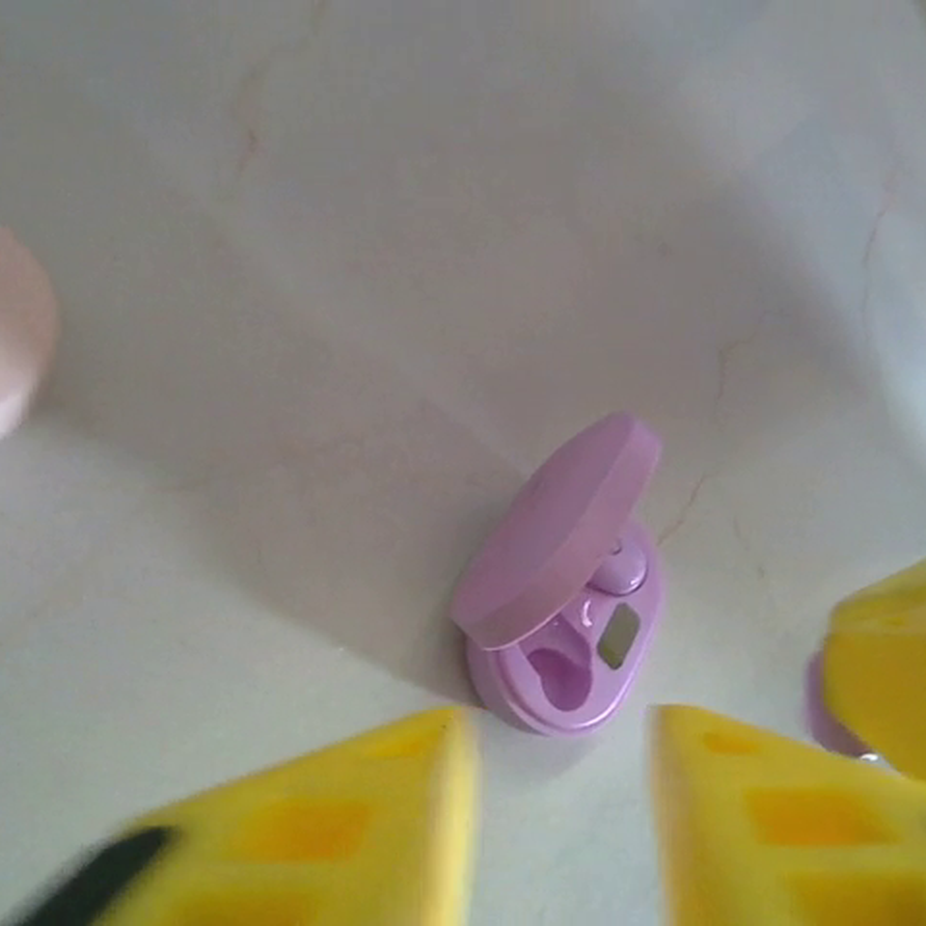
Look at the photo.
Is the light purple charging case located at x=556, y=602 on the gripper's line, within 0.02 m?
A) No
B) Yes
B)
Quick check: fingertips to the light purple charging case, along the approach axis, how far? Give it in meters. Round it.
0.04 m
